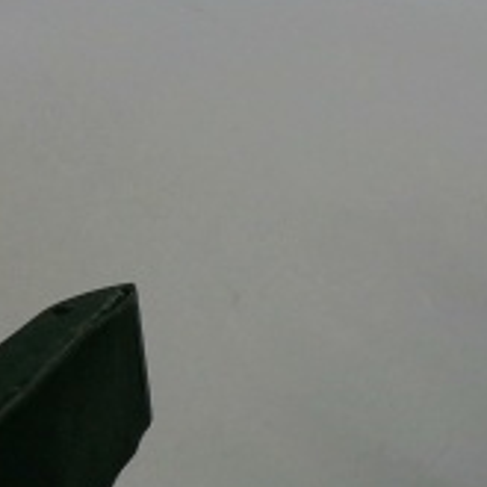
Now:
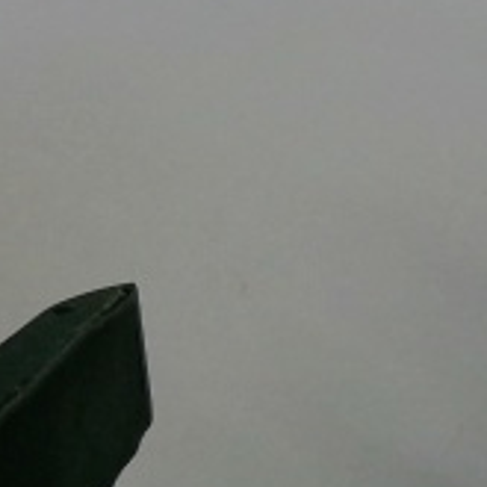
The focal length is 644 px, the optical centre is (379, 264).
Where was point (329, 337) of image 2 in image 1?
[322, 346]
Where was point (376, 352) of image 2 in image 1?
[369, 360]
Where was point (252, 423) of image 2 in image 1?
[246, 433]
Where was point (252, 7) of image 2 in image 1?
[245, 21]
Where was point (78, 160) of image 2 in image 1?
[73, 175]
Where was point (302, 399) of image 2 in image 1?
[296, 408]
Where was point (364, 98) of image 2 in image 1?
[356, 109]
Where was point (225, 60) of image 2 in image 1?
[219, 74]
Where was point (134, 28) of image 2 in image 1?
[128, 43]
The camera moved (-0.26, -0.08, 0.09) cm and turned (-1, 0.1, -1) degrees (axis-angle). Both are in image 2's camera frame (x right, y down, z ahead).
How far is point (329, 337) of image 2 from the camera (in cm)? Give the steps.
Match in image 1: (322, 346)
Lens distortion: small
With the camera's turn undone = (322, 346) rotated by (1, -0.1, 1) degrees = (320, 334)
Shift in x = 320 − 329 = -9 px, too small to triangulate
Depth by eye ≈ 17.8 cm
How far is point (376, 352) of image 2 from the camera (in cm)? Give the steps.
Match in image 1: (369, 360)
Lens distortion: small
With the camera's turn undone = (369, 360) rotated by (1, -0.1, 1) degrees = (366, 348)
Shift in x = 366 − 376 = -10 px
Pixels from centre = 366 − 379 = -13 px
Depth = (focal length × move right − pixels from centre × move ahead) / shift = (644 × (-0.26) − (-13) × 0.09) / (-10) = (-167.44 − (-1.17)) / (-10) = -166.27 / (-10) = 16.6 cm
